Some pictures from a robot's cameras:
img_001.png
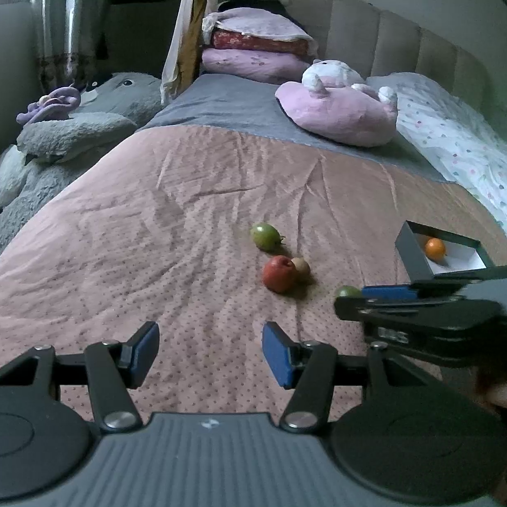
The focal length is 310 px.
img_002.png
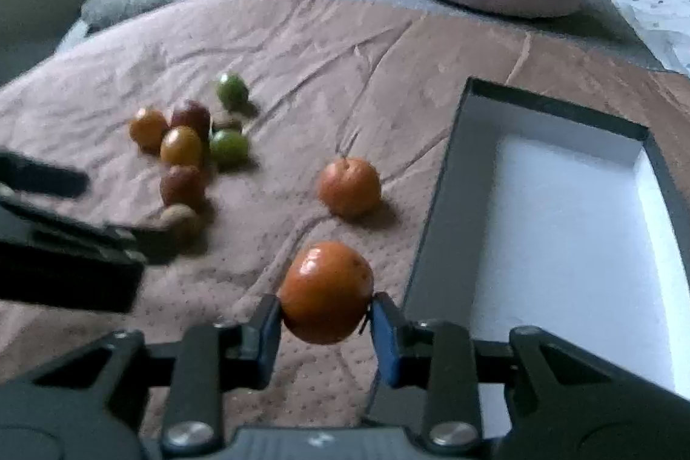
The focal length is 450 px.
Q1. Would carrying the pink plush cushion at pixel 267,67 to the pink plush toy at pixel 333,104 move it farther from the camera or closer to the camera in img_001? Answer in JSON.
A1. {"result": "closer"}

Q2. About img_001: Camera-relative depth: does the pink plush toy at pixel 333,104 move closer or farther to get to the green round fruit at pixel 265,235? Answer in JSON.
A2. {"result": "closer"}

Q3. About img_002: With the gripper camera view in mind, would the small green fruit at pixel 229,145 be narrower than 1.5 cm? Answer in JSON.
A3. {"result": false}

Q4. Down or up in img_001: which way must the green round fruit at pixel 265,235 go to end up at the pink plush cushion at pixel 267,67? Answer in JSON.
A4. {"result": "up"}

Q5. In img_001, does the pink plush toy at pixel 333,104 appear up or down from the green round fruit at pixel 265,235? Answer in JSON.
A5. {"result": "up"}

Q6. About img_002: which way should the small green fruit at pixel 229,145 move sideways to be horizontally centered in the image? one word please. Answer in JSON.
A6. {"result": "right"}

